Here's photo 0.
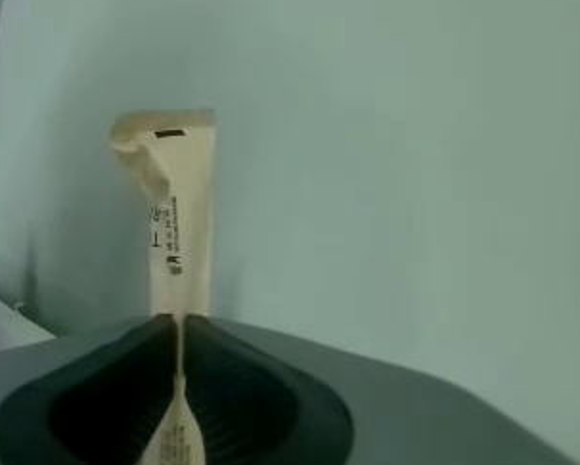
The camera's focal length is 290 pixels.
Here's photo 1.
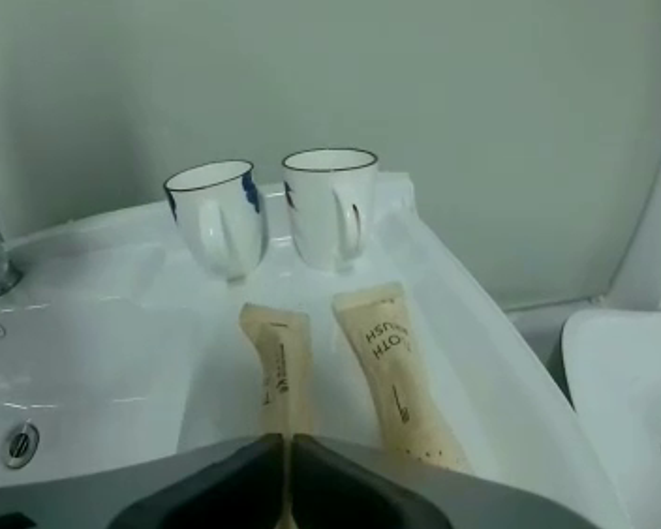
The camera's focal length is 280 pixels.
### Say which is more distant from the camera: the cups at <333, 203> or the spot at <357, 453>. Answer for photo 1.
The cups at <333, 203>.

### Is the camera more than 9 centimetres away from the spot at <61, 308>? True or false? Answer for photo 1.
True.

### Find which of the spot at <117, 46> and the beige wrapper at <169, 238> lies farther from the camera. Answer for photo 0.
The spot at <117, 46>.

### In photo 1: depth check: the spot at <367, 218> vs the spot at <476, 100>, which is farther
The spot at <476, 100>.

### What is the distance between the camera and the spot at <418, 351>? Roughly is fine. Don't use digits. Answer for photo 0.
Thirty-two centimetres.

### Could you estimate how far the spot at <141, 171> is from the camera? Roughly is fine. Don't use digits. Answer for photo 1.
Thirty-eight centimetres.

